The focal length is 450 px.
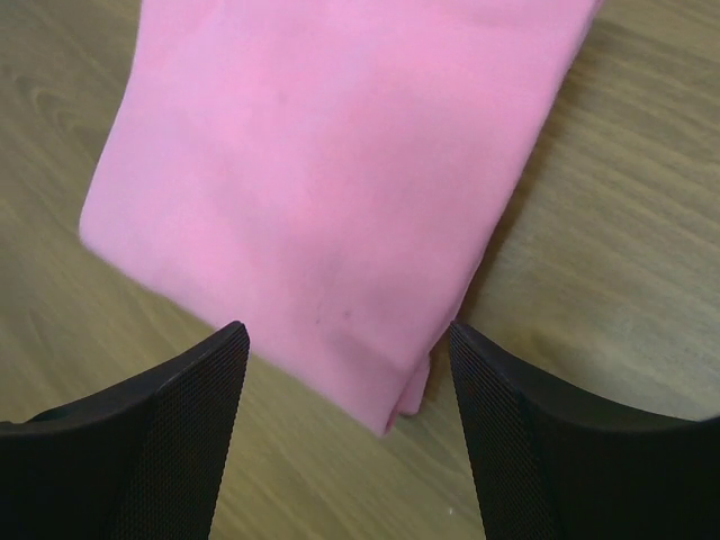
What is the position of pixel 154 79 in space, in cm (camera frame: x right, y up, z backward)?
(-13.5, 12.6, -28.6)

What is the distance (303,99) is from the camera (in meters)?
0.23

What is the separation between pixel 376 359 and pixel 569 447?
0.471ft

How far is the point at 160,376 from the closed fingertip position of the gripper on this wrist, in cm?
6.5

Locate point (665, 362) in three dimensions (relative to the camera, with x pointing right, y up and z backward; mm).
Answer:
(121, -36, -176)

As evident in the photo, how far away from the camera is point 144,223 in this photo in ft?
0.89

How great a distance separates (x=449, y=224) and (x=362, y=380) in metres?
0.08

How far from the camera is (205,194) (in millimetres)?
251

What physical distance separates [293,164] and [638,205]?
15.7 centimetres

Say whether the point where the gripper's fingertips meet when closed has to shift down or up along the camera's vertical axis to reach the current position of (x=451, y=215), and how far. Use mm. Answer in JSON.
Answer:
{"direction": "up", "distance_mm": 44}

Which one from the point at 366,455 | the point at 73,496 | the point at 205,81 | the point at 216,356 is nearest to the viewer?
the point at 73,496

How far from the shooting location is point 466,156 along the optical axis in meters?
0.19

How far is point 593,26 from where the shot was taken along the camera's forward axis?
0.620 ft

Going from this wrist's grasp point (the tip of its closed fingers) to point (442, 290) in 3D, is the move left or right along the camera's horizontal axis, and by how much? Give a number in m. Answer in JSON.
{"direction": "right", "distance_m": 0.040}

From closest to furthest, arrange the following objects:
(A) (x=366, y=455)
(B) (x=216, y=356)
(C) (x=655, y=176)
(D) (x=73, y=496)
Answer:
(D) (x=73, y=496), (B) (x=216, y=356), (C) (x=655, y=176), (A) (x=366, y=455)

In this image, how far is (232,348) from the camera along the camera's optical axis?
132mm

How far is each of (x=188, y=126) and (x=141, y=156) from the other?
4.0cm

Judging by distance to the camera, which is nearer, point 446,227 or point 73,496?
point 73,496

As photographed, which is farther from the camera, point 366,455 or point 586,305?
point 366,455

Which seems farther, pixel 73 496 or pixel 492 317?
pixel 492 317

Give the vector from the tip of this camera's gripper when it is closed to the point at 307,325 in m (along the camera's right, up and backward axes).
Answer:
(-0.022, -0.007, -0.071)

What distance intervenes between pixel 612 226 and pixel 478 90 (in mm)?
80

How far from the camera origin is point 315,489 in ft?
0.78

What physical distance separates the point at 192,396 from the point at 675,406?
0.590 ft

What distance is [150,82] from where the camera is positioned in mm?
287

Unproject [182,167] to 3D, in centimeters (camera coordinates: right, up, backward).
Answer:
(-10.6, 6.3, -26.1)

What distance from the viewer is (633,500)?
0.05 meters
